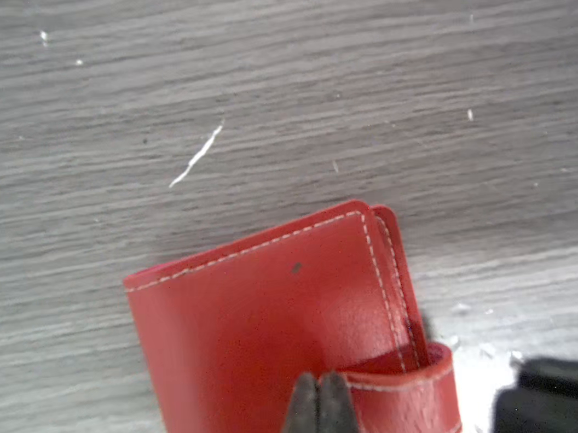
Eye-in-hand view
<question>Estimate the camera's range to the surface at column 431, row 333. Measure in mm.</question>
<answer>107 mm</answer>
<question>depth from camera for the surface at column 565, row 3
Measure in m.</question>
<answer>0.096 m</answer>
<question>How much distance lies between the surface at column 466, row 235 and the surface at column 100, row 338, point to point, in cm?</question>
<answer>11.1 cm</answer>
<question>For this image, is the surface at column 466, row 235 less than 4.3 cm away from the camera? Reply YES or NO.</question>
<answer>NO</answer>
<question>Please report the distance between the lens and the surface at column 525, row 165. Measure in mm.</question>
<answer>101 mm</answer>
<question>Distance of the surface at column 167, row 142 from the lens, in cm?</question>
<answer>10.7 cm</answer>
